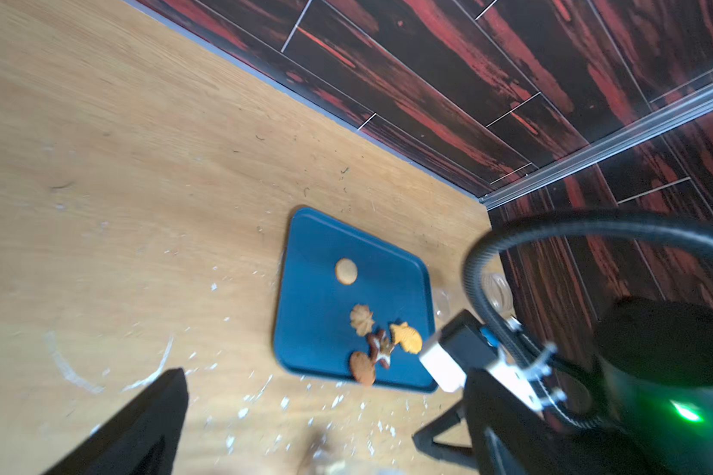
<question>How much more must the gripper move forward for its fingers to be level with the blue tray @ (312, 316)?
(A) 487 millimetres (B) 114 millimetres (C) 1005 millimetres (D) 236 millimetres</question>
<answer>(D)</answer>
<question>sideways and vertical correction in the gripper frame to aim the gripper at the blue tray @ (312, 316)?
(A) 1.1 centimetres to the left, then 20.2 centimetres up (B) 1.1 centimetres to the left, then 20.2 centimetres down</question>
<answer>(B)</answer>
